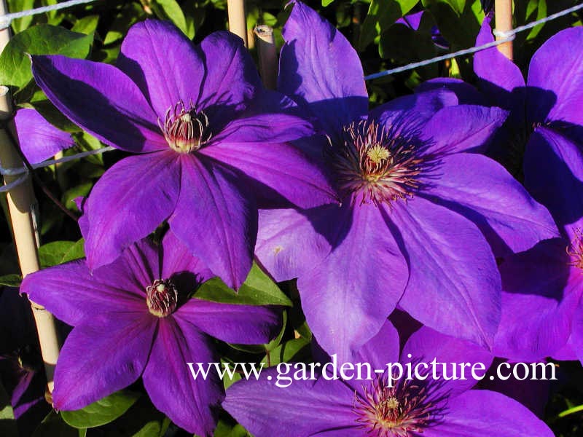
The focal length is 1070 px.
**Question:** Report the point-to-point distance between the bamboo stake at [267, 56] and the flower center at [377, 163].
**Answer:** ~83 millimeters.

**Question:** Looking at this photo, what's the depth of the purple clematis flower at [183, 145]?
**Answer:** ~489 millimeters.

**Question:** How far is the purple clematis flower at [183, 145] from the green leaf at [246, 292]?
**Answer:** ~85 millimeters.

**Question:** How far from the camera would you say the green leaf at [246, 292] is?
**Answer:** ~529 millimeters.

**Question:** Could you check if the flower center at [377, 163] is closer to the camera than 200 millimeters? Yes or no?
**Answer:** No.

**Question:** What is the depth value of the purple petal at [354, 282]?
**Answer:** ~511 millimeters.

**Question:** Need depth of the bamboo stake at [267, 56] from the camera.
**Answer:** ~555 millimeters.

